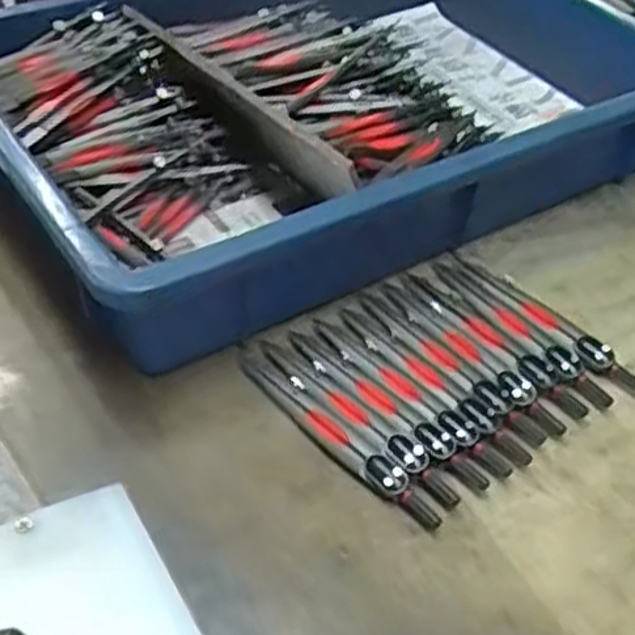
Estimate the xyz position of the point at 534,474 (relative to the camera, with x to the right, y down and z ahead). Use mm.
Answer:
(102, 73, 416)

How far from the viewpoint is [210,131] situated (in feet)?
1.82

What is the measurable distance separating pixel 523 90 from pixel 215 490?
0.41 meters

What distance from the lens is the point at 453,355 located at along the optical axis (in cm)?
46.1

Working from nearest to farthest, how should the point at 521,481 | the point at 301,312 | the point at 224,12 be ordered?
the point at 521,481, the point at 301,312, the point at 224,12

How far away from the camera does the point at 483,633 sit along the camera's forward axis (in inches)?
14.17

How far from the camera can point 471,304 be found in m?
0.49

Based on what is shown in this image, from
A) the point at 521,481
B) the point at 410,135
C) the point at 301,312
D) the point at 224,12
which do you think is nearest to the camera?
the point at 521,481

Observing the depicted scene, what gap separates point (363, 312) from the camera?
1.591ft

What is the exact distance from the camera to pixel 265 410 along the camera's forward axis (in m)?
0.44

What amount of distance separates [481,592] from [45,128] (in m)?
0.36

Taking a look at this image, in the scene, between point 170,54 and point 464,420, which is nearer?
point 464,420

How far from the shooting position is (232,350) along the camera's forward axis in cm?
46.5

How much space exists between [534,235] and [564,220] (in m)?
0.03

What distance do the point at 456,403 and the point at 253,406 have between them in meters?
0.10

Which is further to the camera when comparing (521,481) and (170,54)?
(170,54)

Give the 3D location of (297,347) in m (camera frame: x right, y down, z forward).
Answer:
(-0.010, 0.015, 0.462)

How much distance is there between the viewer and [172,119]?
55.0 cm

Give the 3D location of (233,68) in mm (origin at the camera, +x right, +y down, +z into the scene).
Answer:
(-53, -158, 563)

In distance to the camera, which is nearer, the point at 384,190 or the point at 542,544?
the point at 542,544

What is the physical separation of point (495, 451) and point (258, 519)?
0.12 meters

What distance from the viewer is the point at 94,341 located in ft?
1.52

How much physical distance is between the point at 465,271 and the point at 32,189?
24.6cm
